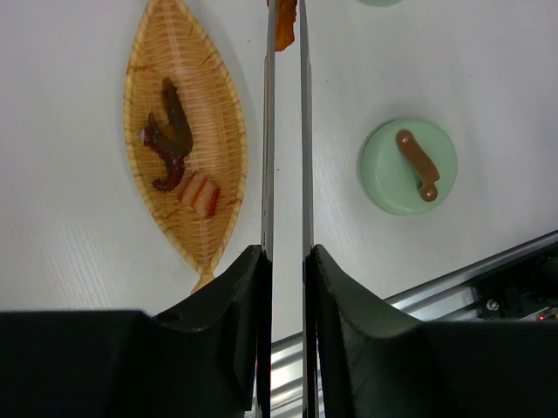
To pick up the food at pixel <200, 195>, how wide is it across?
36 mm
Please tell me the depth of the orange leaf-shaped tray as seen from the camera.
312 mm
